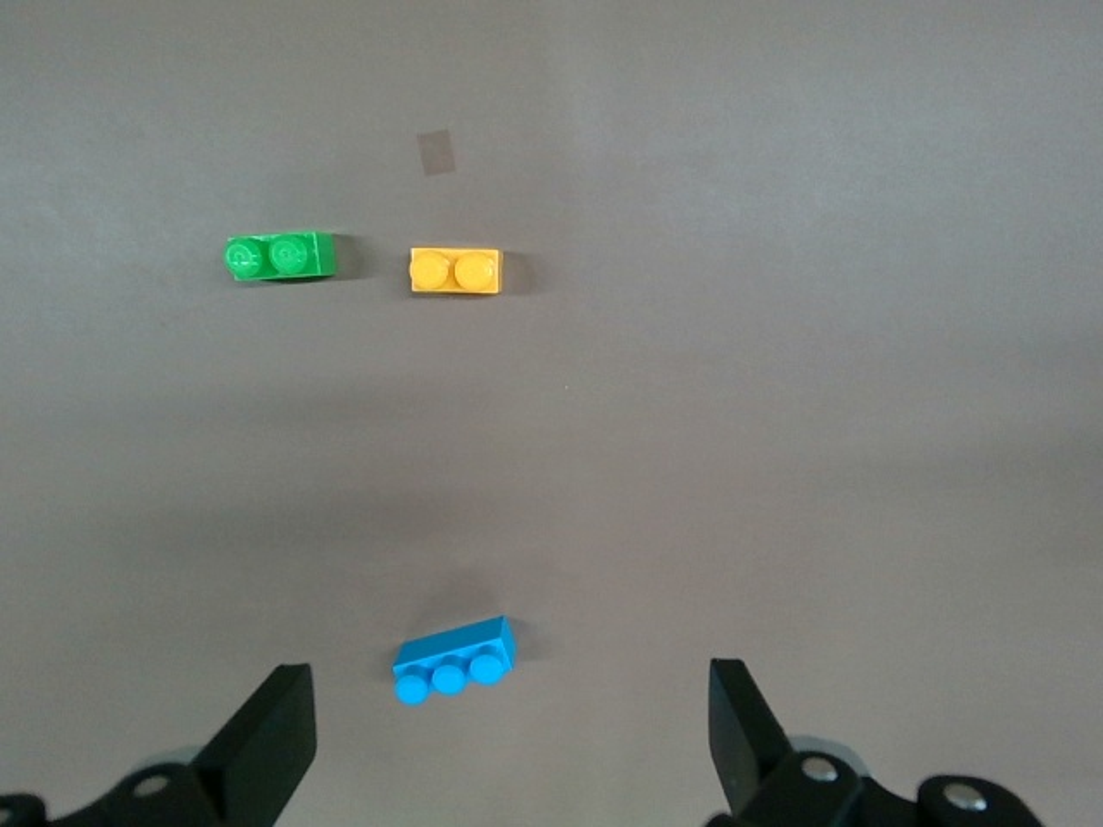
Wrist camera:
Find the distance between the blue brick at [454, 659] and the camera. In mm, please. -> 549 millimetres.
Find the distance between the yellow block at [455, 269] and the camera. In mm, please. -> 470 millimetres.
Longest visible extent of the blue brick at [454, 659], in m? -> 0.104 metres.
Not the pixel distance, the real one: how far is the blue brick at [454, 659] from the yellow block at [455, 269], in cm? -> 31.3 centimetres.
